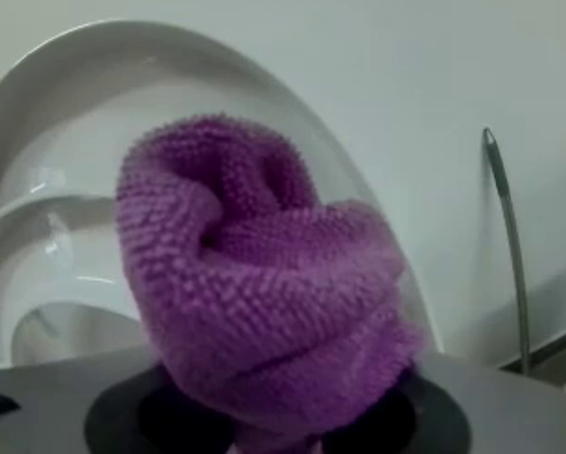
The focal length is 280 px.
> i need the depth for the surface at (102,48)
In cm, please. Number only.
13.6
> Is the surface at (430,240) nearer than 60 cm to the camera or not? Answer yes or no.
yes
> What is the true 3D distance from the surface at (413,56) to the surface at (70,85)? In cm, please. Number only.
44.8
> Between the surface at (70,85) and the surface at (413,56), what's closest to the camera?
surface at (70,85)
